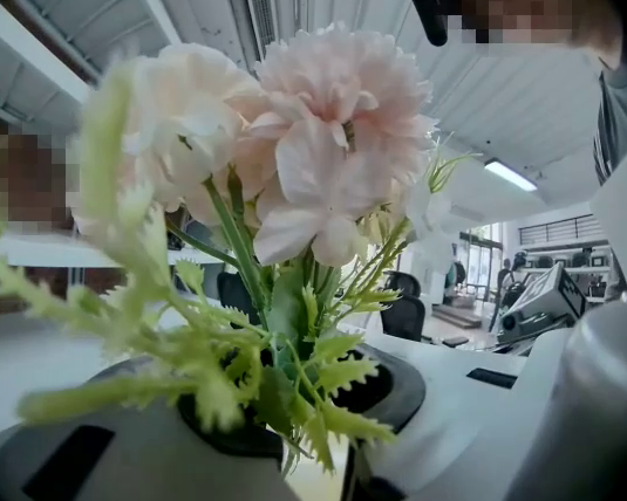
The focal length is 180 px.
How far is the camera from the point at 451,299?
495.2 cm

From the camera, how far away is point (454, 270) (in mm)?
5050

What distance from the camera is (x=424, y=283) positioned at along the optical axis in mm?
4883

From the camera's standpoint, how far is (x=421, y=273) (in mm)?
4904

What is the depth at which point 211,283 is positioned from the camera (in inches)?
58.21
